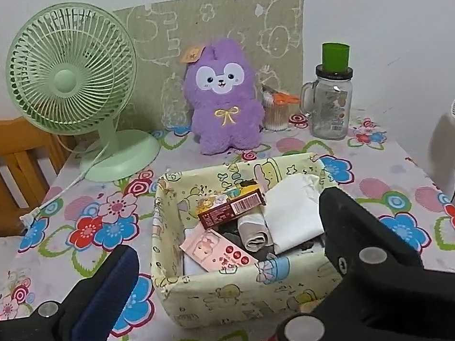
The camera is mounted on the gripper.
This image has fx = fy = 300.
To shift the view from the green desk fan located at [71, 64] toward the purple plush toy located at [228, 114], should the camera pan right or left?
right
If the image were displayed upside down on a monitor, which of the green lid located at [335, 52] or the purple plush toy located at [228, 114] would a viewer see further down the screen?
the green lid
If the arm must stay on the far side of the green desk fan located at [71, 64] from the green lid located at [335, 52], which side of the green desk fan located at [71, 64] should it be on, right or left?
left
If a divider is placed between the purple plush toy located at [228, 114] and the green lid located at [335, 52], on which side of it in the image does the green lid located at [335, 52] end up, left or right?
right
